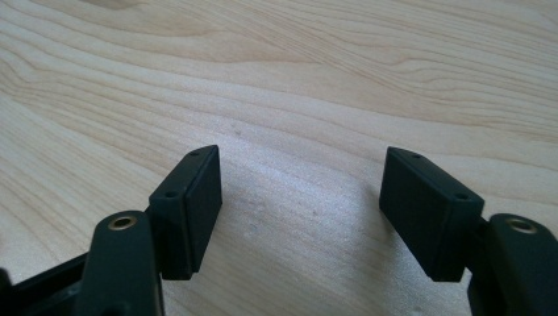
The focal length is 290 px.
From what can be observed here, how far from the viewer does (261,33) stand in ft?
0.50

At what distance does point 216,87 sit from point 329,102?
53mm

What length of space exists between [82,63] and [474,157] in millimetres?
187

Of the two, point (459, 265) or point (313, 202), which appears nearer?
point (459, 265)

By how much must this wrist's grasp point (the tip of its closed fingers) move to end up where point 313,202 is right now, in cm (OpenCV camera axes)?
(0.5, 1.0, -0.4)

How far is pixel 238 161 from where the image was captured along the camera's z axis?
4.58 inches

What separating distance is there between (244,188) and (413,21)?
0.14 meters

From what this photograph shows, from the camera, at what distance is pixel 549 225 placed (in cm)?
10.5

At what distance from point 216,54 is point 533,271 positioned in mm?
142

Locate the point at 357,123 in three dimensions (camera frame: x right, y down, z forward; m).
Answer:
(0.035, -0.015, 0.126)

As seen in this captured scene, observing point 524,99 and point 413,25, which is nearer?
point 524,99

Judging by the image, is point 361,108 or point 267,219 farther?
point 361,108

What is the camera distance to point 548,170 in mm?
116

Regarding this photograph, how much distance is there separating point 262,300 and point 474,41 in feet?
0.55

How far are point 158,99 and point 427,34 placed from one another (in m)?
0.14

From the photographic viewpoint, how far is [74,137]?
4.77 inches

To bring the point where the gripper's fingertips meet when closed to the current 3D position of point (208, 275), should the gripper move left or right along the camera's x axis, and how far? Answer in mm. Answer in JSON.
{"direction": "left", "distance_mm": 32}

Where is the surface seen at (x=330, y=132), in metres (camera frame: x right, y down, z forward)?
(0.023, -0.011, 0.123)

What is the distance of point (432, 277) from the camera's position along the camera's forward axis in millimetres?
71

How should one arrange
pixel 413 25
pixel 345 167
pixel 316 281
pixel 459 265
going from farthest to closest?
pixel 413 25, pixel 345 167, pixel 316 281, pixel 459 265

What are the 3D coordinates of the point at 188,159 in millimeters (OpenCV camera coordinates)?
(-26, 1, 82)

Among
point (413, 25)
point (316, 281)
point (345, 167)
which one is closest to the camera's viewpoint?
point (316, 281)

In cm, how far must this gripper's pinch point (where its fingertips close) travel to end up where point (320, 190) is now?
1.0

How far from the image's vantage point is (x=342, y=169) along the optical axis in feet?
0.38

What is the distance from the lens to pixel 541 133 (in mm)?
124

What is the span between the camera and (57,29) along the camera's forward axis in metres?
0.15

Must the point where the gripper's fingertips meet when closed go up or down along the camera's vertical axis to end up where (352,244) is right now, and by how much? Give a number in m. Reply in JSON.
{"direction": "down", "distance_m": 0.024}
